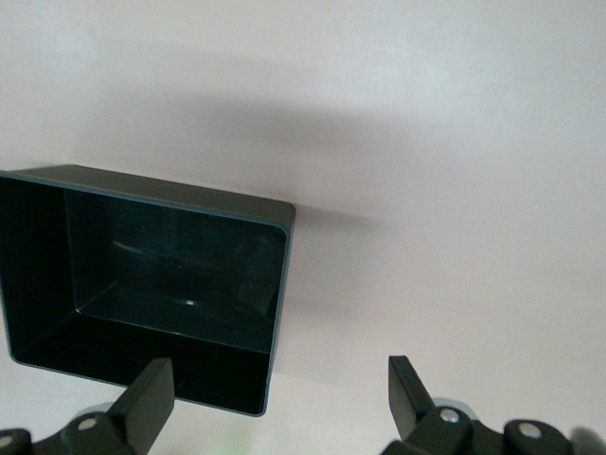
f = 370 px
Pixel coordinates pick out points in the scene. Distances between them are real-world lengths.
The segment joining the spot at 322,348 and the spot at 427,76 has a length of 358 mm.
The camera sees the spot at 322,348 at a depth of 500 mm.
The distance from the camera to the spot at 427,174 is 403 mm.
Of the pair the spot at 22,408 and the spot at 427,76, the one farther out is the spot at 22,408.
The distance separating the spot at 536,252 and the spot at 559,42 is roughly 217 mm.
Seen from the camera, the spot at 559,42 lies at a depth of 345 mm.
